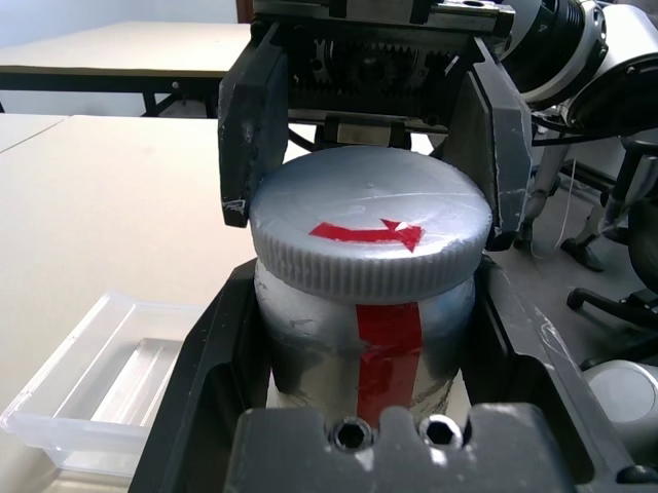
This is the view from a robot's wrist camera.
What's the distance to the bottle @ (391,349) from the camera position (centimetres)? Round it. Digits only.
9
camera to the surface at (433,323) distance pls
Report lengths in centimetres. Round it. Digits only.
9
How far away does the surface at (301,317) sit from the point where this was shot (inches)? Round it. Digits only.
4
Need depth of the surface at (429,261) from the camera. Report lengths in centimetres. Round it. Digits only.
8
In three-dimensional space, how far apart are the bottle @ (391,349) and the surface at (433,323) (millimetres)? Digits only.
11
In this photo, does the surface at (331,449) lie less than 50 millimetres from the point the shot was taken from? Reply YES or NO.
NO
